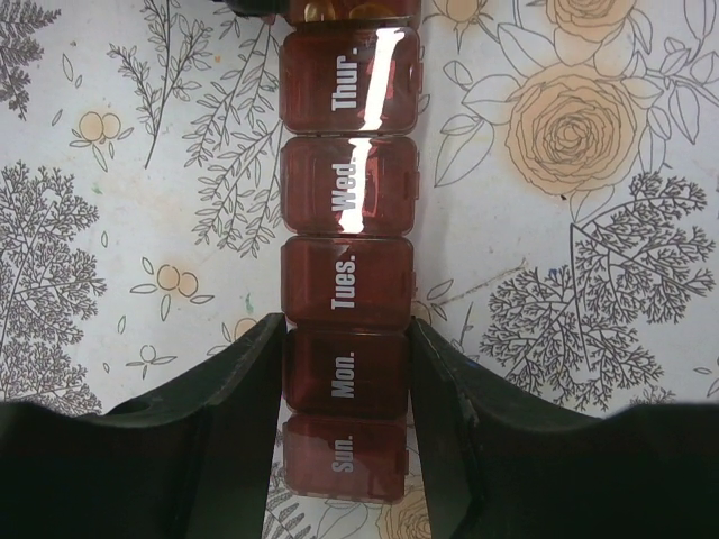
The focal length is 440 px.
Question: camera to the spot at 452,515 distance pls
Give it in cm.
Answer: About 8.4 cm from the camera.

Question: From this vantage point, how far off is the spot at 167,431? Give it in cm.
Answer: It's roughly 5.5 cm from the lens.

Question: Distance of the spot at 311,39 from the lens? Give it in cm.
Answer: Looks like 12.2 cm.

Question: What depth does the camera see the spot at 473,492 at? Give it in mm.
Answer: Close to 69 mm.

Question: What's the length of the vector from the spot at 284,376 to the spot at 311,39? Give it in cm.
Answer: Around 10.0 cm, point to point.

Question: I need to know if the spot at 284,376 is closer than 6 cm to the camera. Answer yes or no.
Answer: no

